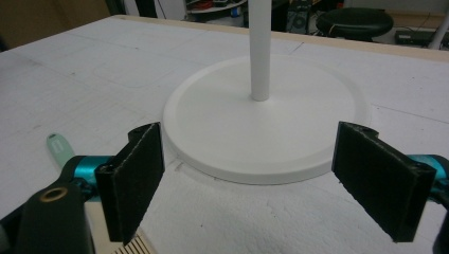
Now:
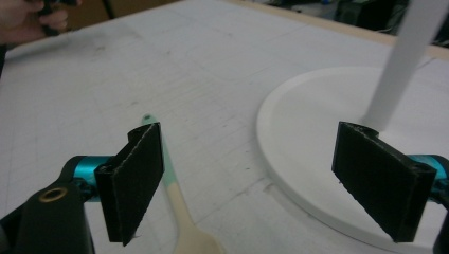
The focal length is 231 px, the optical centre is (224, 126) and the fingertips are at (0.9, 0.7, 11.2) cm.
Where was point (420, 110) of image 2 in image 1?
[293, 80]
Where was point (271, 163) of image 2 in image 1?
[179, 147]
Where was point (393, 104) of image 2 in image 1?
[266, 76]
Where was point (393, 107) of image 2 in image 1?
[267, 78]
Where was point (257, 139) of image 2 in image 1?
[165, 129]
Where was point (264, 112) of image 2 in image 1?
[169, 106]
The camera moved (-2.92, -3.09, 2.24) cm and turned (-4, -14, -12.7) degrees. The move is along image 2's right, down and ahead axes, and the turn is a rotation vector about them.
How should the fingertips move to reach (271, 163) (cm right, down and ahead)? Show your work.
Same point in image 1: (179, 147)
Lens distortion: small
Corrected for the turn = (179, 147) rotated by (4, 14, 12.7) degrees = (234, 127)
Disparity in x = 234 - 271 = -37 px
Pixels from centre = 234 - 224 = 10 px
Depth = (focal length * move right - pixels from centre * move ahead) / disparity = (231 * (-2.92) - 10 * 2.24) / (-37) = (-674.52 - 22.4) / (-37) = -696.92 / (-37) = 18.8 cm
Right of the camera = (x - centre x) * depth / focal length = (271 - 224) * 18.8 / 231 = 3.8 cm
Down from the camera = (y - centre y) * depth / focal length = (163 - 126) * 18.8 / 231 = 3.0 cm
Offset = (right, down, depth) - fingertips = (3.8, 3.0, 18.8) - (0.9, 0.7, 11.2) = (2.9, 2.3, 7.6) cm
Would the fingertips close on that exact spot? no
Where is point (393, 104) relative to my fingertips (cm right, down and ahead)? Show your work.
Same point in image 1: (266, 76)
Lens distortion: small
Corrected for the turn = (266, 76) rotated by (4, 14, 12.7) degrees = (343, 72)
Disparity in x = 343 - 393 = -50 px
Pixels from centre = 343 - 224 = 119 px
Depth = (focal length * move right - pixels from centre * move ahead) / disparity = (231 * (-2.92) - 119 * 2.24) / (-50) = (-674.52 - 266.56) / (-50) = -941.08 / (-50) = 18.8 cm
Right of the camera = (x - centre x) * depth / focal length = (393 - 224) * 18.8 / 231 = 13.8 cm
Down from the camera = (y - centre y) * depth / focal length = (104 - 126) * 18.8 / 231 = -1.8 cm
Offset = (right, down, depth) - fingertips = (13.8, -1.8, 18.8) - (0.9, 0.7, 11.2) = (12.9, -2.5, 7.6) cm
Would the fingertips close on that exact spot? no
